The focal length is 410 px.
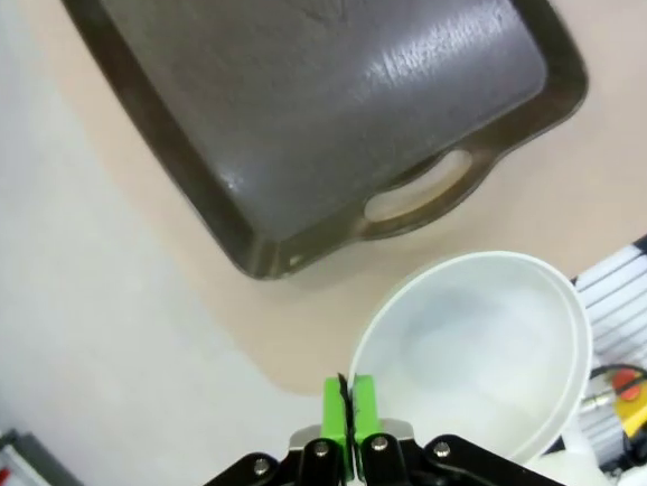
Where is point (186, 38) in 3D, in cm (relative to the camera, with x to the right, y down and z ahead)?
(-10.2, -15.0, 26.2)

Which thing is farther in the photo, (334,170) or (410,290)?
(334,170)

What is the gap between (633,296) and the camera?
1.391ft

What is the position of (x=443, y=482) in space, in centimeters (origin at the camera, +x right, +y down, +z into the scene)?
(2.9, 5.8, 8.4)

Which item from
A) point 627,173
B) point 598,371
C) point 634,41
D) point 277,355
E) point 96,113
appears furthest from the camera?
point 598,371

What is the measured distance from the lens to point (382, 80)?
25.6 cm

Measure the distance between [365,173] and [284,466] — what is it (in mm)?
221

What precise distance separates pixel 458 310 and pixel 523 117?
0.535 feet

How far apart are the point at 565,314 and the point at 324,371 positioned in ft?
0.84

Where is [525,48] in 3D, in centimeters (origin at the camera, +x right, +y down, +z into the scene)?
(13.7, -13.3, 23.1)

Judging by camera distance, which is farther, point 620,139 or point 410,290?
point 620,139

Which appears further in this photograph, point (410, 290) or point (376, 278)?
point (376, 278)

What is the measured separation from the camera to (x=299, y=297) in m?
0.33

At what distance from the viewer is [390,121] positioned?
0.27 m

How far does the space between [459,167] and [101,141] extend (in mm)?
290

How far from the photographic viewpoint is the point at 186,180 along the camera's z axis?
11.28 inches

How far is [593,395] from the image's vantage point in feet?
1.36

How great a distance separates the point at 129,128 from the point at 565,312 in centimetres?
32.3

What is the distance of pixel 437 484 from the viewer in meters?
0.08

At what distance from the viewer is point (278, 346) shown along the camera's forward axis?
0.36m

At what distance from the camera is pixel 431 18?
235 millimetres

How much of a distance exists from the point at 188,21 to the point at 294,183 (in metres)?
0.15

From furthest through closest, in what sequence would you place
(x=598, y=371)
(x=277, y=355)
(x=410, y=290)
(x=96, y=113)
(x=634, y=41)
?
1. (x=598, y=371)
2. (x=277, y=355)
3. (x=96, y=113)
4. (x=634, y=41)
5. (x=410, y=290)
